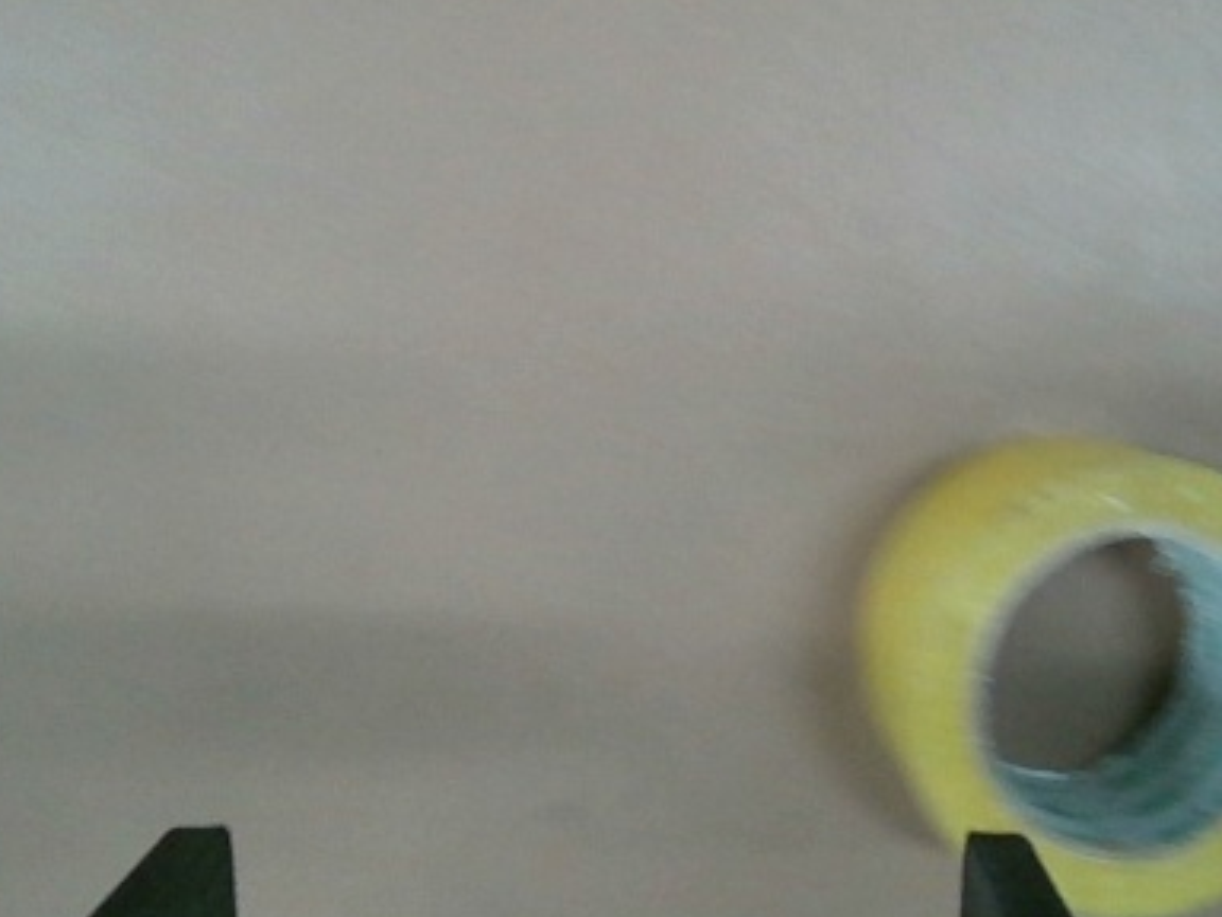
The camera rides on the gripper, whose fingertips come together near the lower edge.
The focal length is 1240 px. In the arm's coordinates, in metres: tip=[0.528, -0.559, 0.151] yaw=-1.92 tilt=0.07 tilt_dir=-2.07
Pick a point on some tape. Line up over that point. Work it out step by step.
Tape: pixel (1198, 803)
Where the gripper would land: (595, 617)
Error right in the picture ~ 0.149 m
Error up in the picture ~ -0.046 m
Picture right, in the arm's axes = (cos(yaw), sin(yaw)) = (cos(-1.92), sin(-1.92)) = (-0.342, -0.940)
Picture up, in the arm's axes = (-sin(yaw), cos(yaw)) = (0.940, -0.342)
Move = error right * picture right + error up * picture up = 0.149 * (-0.342, -0.940) + (-0.046) * (0.940, -0.342) = (-0.094, -0.124) m
Goal = tip + move = (0.528, -0.559) + (-0.094, -0.124) = (0.434, -0.683) m
Length of the move = sqrt((-0.094)**2 + (-0.124)**2) = 0.156 m
Lined up before moving (within 0.02 m)? 0.156 >= 0.02, so no
